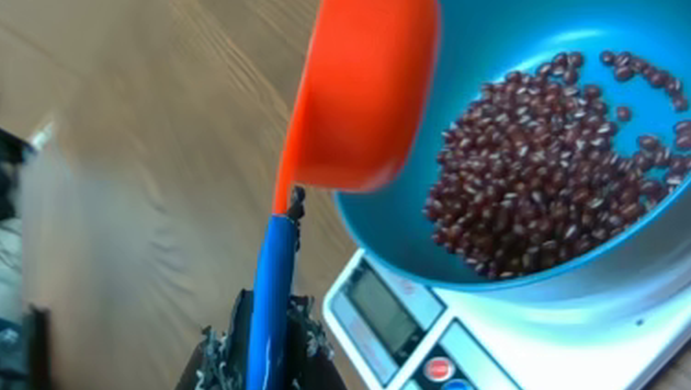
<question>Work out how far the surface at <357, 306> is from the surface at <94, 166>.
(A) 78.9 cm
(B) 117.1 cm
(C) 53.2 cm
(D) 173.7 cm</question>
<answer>(C) 53.2 cm</answer>
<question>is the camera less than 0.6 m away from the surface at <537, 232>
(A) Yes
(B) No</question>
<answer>(A) Yes</answer>
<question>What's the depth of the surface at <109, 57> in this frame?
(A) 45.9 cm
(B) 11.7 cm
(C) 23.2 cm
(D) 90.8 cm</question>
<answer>(D) 90.8 cm</answer>
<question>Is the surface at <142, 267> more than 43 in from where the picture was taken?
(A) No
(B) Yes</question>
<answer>(A) No</answer>
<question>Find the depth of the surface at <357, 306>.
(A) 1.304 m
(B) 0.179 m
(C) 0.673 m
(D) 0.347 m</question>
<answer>(D) 0.347 m</answer>
